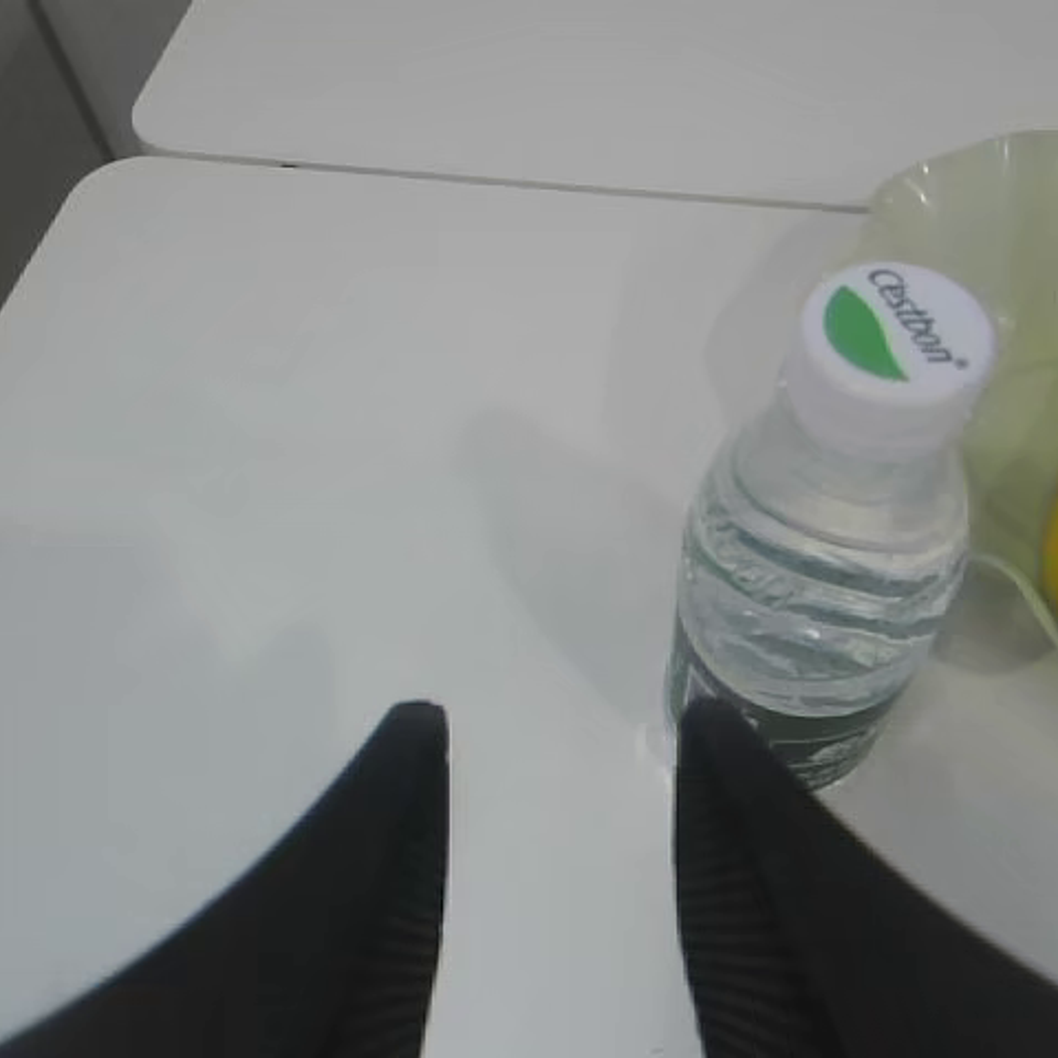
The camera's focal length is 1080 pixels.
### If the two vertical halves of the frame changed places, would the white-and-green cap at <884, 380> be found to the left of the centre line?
yes

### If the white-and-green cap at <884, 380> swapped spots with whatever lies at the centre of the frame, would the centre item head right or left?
right

